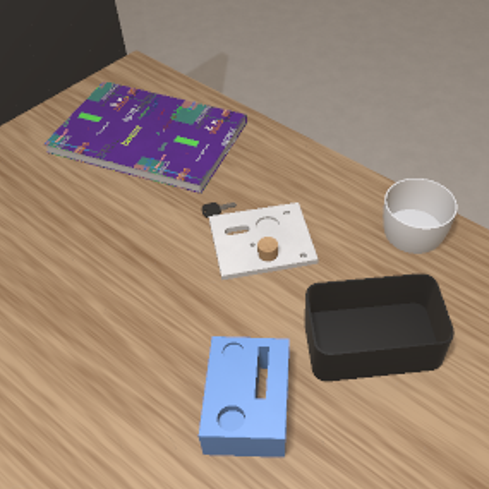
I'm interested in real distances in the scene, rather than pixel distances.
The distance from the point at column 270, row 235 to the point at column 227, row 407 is 266 mm.
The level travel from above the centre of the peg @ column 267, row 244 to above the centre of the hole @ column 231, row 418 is 245 mm.
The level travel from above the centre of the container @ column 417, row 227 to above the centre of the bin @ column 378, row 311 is 186 mm.
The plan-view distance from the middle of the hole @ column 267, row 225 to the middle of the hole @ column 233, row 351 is 219 mm.
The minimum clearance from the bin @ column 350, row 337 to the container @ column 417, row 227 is 73 mm.
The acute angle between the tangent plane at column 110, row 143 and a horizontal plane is 0 degrees.
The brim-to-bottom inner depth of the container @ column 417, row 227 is 50 mm.
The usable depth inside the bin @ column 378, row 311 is 54 mm.
